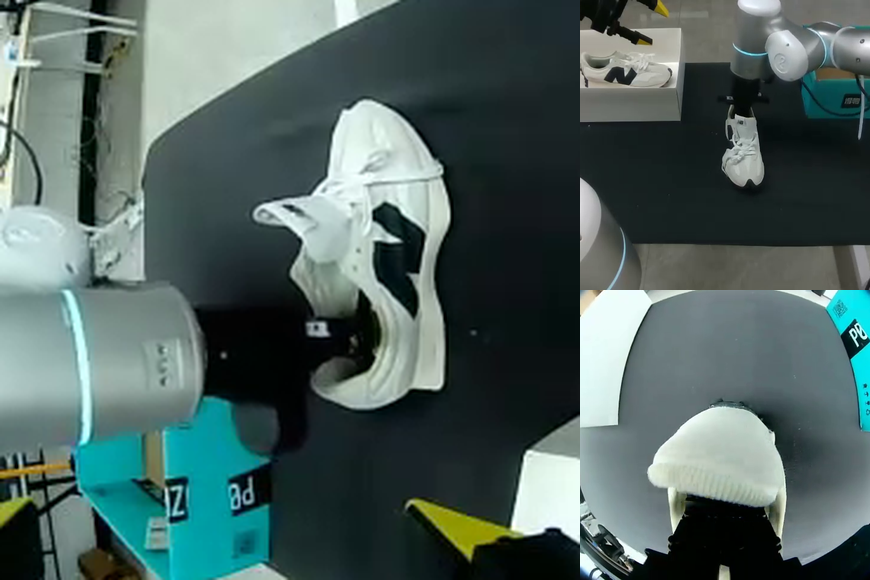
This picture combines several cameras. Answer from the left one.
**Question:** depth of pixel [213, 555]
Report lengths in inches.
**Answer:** 22.7 inches

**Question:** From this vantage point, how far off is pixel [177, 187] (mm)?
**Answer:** 830 millimeters

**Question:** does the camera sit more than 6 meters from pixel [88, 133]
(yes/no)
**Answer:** no

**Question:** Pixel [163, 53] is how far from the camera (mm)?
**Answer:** 2580 millimeters

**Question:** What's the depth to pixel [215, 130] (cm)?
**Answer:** 73.9 centimeters

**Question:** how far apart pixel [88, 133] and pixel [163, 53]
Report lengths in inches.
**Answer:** 45.7 inches

